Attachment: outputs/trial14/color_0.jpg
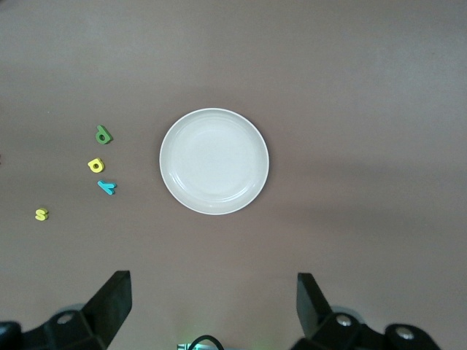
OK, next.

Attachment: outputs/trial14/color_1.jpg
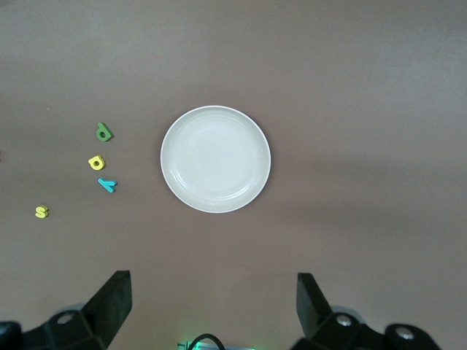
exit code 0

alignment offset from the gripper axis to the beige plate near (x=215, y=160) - left 23 millimeters, then up 47 millimeters
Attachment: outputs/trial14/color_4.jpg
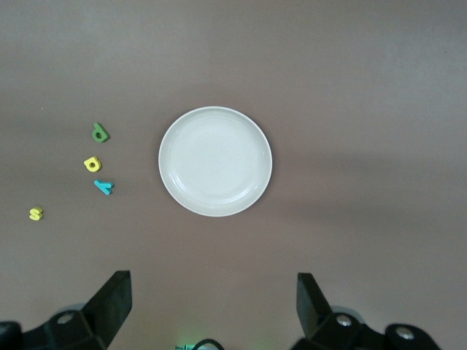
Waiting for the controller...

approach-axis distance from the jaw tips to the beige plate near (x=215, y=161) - 357 millimeters
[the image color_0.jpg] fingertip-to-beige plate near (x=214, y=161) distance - 379 millimeters
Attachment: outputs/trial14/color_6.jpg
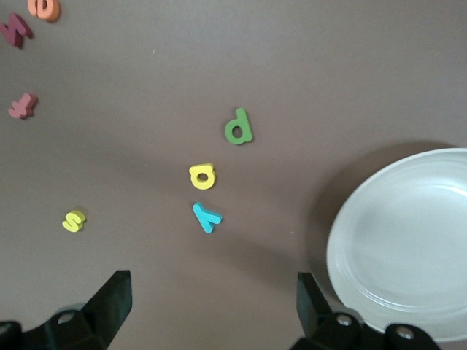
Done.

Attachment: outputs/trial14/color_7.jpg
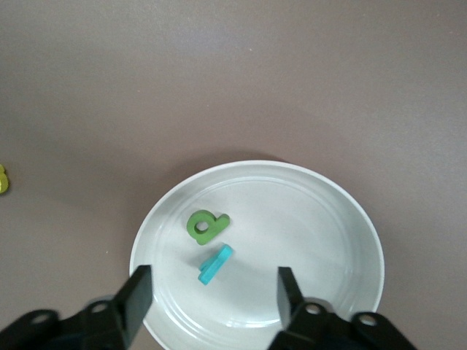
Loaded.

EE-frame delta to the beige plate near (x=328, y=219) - right 85 millimeters, then up 19 millimeters, then forward 60 millimeters
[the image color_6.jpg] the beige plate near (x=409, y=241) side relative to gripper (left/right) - right
